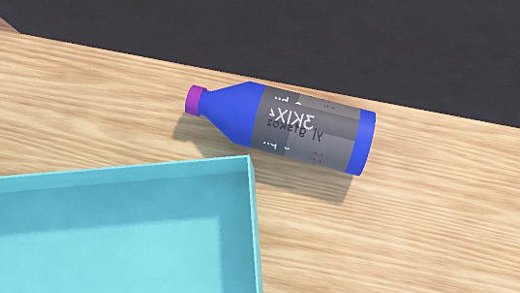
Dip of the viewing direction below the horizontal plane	78°
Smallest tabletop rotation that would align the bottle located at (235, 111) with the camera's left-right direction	15°
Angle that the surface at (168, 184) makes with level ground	0°
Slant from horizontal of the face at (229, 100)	29°
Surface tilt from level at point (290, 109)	11°
